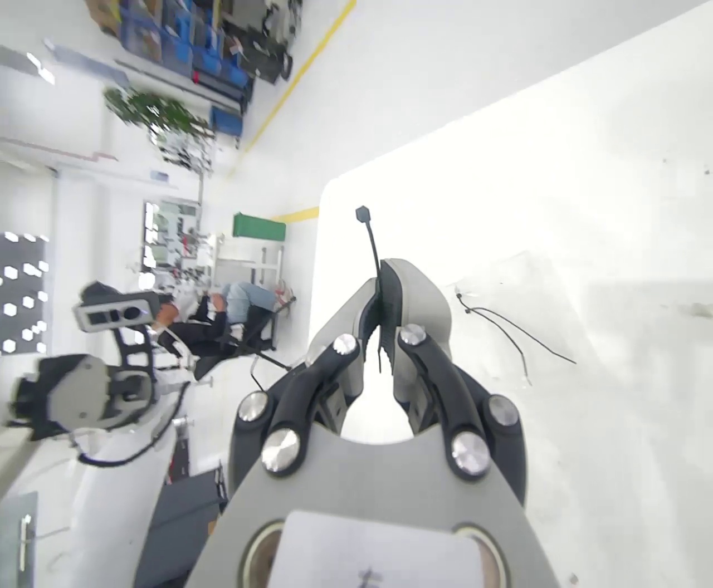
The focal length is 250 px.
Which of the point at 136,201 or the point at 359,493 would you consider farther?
the point at 136,201

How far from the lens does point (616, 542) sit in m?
0.159

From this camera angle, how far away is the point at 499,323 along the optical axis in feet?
0.744

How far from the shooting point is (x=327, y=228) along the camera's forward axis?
0.505 metres

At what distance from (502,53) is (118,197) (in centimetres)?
687.5

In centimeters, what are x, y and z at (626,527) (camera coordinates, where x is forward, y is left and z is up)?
(15.6, -15.8, -16.0)

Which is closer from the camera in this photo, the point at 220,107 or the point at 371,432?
the point at 371,432

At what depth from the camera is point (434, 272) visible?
0.947 ft

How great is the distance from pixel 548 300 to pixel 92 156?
288.20 inches

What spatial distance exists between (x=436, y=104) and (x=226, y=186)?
201.29 inches

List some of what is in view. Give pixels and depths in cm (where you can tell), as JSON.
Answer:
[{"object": "table", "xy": [557, 195], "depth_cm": 19.8}, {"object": "thin black zip tie", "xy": [368, 230]}]

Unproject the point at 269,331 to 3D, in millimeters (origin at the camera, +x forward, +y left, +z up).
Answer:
(2679, 1170, -607)

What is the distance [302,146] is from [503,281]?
8.760ft

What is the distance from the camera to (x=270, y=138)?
3355mm

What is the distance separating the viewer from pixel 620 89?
0.172 metres

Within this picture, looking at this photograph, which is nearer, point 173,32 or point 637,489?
point 637,489

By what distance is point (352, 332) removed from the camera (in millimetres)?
94

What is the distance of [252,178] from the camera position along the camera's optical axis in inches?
155.10
